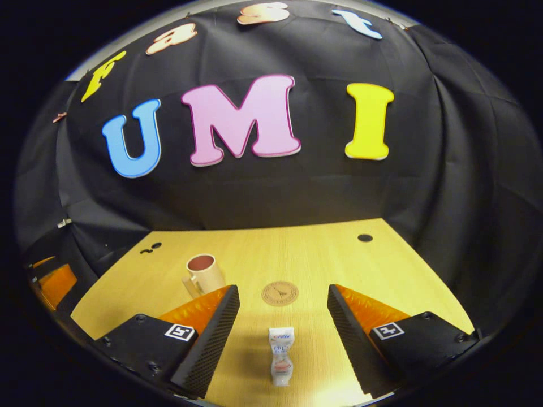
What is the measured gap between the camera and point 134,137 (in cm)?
48.9

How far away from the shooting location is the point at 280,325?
29.3 cm

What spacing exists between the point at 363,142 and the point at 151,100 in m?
0.75

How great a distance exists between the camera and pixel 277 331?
27.3 centimetres

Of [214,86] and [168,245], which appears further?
[168,245]

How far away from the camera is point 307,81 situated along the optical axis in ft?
1.42

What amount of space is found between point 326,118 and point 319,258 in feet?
1.60

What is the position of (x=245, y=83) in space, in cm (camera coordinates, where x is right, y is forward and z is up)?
(-8.5, 43.5, 41.0)

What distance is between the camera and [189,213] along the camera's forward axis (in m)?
0.69

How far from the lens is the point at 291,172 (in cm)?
59.0

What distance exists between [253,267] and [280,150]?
41.1 cm

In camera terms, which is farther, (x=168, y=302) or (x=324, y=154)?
(x=324, y=154)

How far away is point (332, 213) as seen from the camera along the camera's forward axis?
2.193 feet

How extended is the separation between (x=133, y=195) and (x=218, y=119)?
0.52 metres

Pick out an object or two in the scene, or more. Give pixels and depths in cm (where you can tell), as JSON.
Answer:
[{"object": "coaster", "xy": [280, 294], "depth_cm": 38.4}, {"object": "toothpaste", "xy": [280, 356]}]

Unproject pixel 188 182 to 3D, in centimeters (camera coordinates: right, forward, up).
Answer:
(-30.3, 60.9, 8.6)

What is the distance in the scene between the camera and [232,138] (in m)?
0.52

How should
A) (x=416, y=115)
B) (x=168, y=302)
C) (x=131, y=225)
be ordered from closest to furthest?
1. (x=168, y=302)
2. (x=416, y=115)
3. (x=131, y=225)
